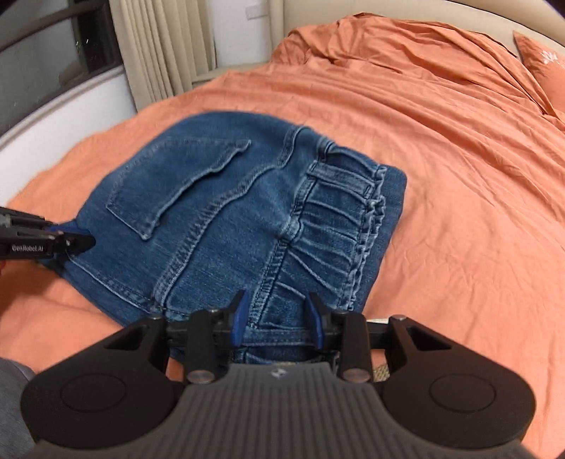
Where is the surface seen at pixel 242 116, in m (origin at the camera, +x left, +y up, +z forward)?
(0.046, 0.144, 0.292)

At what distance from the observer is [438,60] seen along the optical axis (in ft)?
1.80

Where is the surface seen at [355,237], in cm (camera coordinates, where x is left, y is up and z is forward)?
(-4.8, 0.0, 16.7)

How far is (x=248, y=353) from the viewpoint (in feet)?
0.41

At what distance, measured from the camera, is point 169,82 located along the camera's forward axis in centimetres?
111.3

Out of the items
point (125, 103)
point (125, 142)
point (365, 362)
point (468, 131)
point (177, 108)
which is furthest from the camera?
point (125, 103)

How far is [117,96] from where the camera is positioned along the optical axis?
1.02 metres

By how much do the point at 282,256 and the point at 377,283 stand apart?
7.0 cm

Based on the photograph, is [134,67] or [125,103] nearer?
[134,67]

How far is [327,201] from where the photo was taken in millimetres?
181

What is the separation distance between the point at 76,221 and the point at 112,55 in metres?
1.44

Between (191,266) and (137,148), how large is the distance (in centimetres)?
30.9

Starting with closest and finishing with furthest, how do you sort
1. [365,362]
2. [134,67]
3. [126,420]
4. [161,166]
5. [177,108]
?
[126,420], [365,362], [161,166], [177,108], [134,67]

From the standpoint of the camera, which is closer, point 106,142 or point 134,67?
point 106,142

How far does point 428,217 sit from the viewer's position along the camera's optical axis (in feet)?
0.70

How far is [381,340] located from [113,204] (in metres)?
0.23

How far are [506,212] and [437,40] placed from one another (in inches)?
28.89

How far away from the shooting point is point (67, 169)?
1.152 feet

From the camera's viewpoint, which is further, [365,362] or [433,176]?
[433,176]

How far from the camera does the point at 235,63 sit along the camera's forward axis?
1.41 meters

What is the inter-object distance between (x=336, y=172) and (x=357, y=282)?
0.289 ft

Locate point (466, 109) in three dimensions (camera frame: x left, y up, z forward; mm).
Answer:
(-375, 257, 393)

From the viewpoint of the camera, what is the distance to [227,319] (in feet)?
0.31
